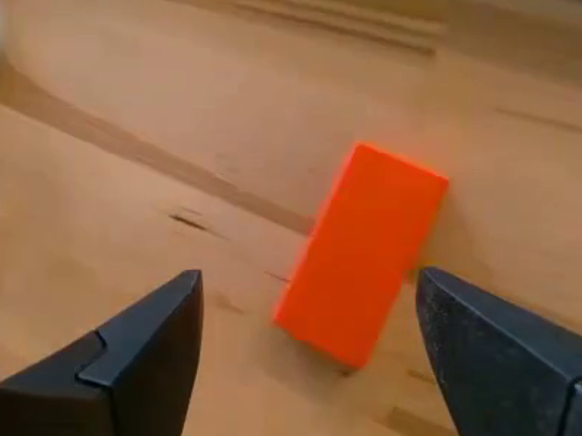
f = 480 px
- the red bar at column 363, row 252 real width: 3.0 centimetres
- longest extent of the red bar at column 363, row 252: 6.2 centimetres
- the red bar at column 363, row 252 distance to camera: 14.0 centimetres
